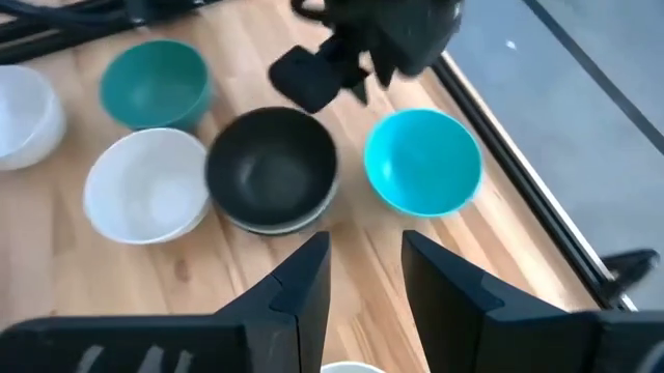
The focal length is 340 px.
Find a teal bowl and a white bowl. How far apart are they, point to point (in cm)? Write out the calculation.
Teal bowl: pixel (422, 155), depth: about 49.0 cm
White bowl: pixel (146, 198), depth: about 46.3 cm
Difference in the image plane: about 39.0 cm
Depth difference = 49.0 - 46.3 = 2.7 cm
Distance = sqrt(difference in the image plane^2 + depth difference^2) = sqrt(39.0^2 + 2.7^2) = 39.1 cm
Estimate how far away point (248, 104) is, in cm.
54.4
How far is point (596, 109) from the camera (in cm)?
159.1
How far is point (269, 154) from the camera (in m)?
0.454
